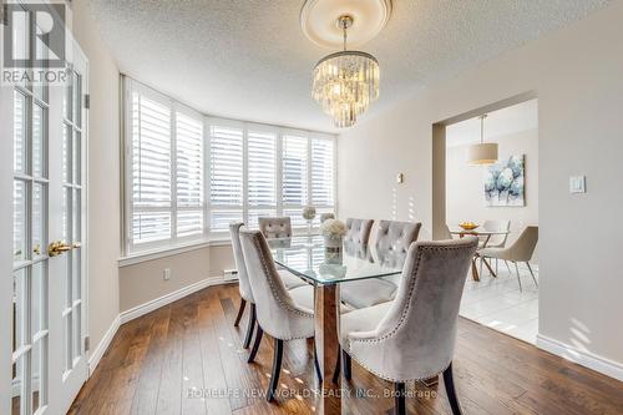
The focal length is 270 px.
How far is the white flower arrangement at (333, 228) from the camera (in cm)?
226.8
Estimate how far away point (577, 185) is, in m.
1.981
